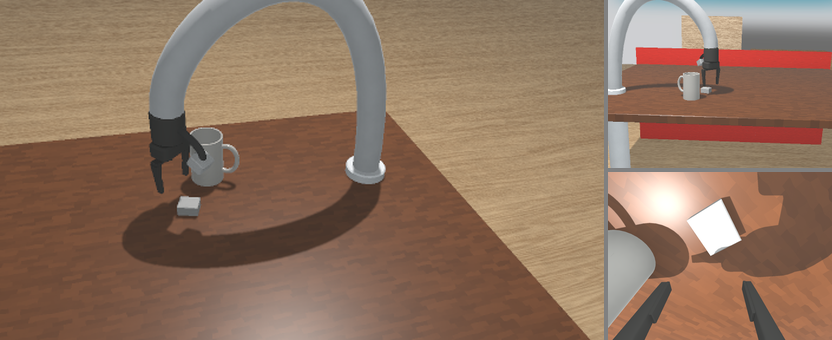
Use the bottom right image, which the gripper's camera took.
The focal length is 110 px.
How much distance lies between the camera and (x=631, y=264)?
103 mm

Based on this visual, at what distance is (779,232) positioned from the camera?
127 mm

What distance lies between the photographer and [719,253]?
137mm

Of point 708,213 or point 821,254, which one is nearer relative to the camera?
point 708,213

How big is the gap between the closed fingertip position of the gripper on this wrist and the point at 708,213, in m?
0.06

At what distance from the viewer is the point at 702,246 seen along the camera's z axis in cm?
13.3

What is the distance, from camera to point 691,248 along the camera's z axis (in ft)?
0.44

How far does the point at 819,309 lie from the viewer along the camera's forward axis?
0.19m

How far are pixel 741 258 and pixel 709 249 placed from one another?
4.8cm

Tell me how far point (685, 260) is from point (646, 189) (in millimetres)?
80

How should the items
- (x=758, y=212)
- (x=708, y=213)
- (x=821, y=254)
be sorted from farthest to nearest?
(x=821, y=254), (x=758, y=212), (x=708, y=213)

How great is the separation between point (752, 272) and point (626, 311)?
209 millimetres

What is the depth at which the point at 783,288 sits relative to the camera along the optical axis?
16.8 cm

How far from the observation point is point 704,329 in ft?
0.70

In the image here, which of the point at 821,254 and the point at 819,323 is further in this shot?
the point at 819,323

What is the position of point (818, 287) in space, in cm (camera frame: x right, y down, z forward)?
(14.6, 4.7, 16.9)

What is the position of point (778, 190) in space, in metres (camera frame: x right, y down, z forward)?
(0.055, -0.061, 0.107)

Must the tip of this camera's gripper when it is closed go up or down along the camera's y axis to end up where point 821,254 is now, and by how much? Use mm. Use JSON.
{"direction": "up", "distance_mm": 29}

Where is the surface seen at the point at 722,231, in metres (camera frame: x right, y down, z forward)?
(0.002, -0.022, 0.102)

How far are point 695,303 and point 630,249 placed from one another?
11.6cm

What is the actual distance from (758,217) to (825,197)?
0.215 ft

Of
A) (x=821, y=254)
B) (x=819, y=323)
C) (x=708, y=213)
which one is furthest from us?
(x=819, y=323)

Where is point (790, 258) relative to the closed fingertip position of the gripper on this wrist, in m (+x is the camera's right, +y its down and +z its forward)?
(0.100, -0.024, 0.040)

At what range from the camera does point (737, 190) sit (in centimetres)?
10.6

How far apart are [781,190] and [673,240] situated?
12.0 centimetres

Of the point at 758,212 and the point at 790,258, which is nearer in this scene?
the point at 758,212
